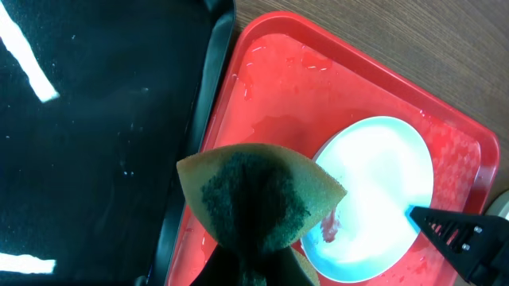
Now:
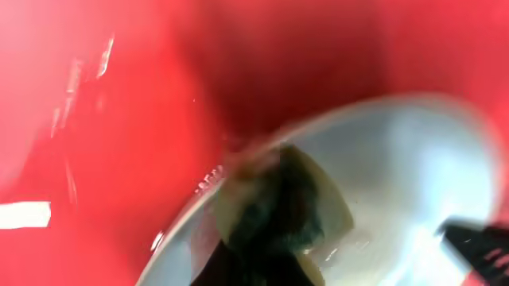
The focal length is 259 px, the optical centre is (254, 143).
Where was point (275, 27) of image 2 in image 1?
[306, 119]
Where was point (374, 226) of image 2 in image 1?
[342, 206]
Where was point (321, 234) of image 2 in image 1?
[318, 204]
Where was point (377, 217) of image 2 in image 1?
[343, 201]
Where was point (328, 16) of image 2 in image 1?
[323, 118]
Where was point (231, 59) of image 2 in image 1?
[293, 128]
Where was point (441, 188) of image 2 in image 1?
[372, 193]
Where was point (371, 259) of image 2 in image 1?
[341, 227]
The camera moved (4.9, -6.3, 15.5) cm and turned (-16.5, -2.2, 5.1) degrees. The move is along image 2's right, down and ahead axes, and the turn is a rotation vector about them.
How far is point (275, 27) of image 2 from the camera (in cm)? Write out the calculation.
Same point in image 1: (306, 119)
Lens distortion: small
Without the rotation = (306, 119) rotated by (16.5, 2.2, -5.1) degrees = (315, 33)
Disparity in x = 315 − 275 = 40 px
Pixels from centre = 315 − 254 = 61 px
Depth = (focal length × move right − pixels from centre × move ahead) / disparity = (259 × 4.9 − 61 × 15.5) / 40 = (1269.1 − 945.5) / 40 = 323.6 / 40 = 8.1 cm
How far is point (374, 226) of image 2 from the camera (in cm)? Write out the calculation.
Same point in image 1: (342, 206)
Lens distortion: small
Without the rotation = (342, 206) rotated by (16.5, 2.2, -5.1) degrees = (353, 122)
Disparity in y = 122 − 226 = -104 px
Pixels from centre = 122 − 143 = -21 px
Depth = (focal length × move down − pixels from centre × move ahead) / disparity = (259 × (-6.3) − (-21) × 15.5) / (-104) = (-1631.7 − (-325.5)) / (-104) = -1306.2 / (-104) = 12.6 cm
